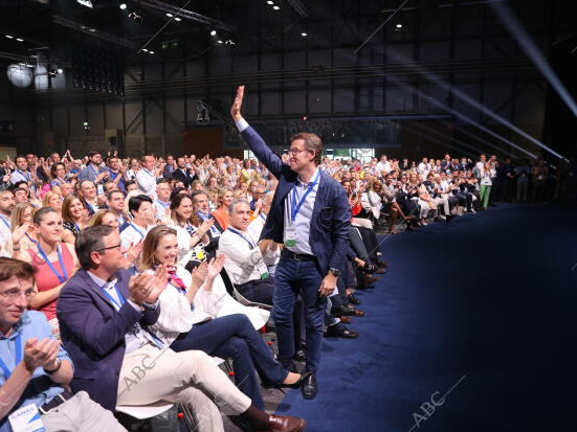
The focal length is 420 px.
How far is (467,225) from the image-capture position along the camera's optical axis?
9212 millimetres

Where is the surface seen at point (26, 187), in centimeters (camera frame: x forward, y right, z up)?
(505, -311, 34)

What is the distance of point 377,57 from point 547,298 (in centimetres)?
1360

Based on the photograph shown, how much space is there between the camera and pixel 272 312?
2.83 meters

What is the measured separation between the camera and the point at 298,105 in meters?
17.3

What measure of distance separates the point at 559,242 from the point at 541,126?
9170 millimetres

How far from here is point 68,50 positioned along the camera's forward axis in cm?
1741

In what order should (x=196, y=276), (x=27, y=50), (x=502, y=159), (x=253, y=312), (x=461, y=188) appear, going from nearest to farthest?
(x=196, y=276)
(x=253, y=312)
(x=461, y=188)
(x=502, y=159)
(x=27, y=50)

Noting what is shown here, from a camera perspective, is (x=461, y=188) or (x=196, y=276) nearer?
(x=196, y=276)

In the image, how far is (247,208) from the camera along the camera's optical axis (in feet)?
10.9

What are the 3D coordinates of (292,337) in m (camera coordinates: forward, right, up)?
(2.87, 0.03, -0.83)

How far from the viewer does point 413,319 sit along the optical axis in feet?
13.3

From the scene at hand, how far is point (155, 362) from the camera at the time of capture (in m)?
1.99

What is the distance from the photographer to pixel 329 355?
3374 millimetres

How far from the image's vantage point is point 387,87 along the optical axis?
16.1 metres

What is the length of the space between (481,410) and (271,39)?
17.0 meters

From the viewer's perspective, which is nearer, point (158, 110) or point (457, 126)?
point (457, 126)

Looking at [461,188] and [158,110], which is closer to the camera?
[461,188]

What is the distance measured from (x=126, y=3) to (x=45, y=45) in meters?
5.38

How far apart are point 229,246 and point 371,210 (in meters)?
4.75

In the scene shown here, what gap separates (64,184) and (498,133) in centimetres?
1424

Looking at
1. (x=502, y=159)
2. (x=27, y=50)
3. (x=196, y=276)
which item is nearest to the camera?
(x=196, y=276)

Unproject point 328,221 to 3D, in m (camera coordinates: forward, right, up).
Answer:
(2.72, 0.26, -0.03)
